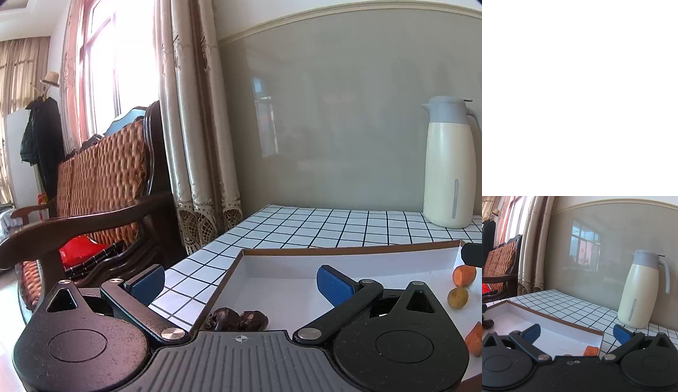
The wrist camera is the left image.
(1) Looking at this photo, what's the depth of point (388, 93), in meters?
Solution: About 0.45m
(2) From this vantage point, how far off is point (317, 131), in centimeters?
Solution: About 58cm
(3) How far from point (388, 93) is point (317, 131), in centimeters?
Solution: About 22cm
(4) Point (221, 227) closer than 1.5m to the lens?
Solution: Yes
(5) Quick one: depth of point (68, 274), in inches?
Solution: About 22in
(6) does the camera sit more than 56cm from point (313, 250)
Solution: No
